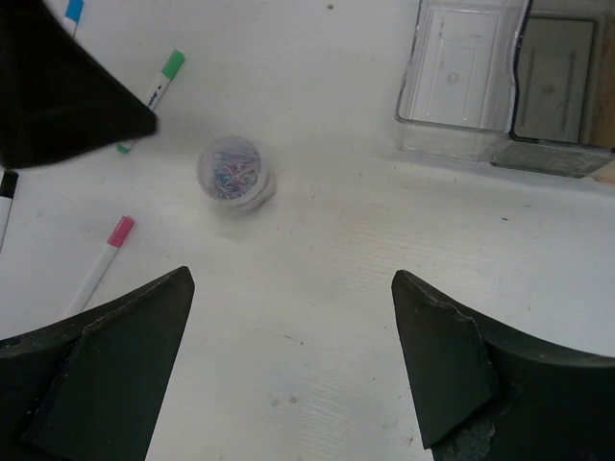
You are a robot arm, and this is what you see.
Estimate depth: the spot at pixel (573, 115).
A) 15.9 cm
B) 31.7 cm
B)
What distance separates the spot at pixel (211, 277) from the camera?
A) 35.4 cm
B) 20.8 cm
A)
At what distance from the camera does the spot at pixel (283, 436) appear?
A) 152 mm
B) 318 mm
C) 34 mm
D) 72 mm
B)
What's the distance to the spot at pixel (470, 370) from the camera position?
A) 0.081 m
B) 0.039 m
A)
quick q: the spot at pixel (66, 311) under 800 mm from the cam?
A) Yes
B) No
A)
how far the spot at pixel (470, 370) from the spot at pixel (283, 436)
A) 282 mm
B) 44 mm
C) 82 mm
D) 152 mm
A)
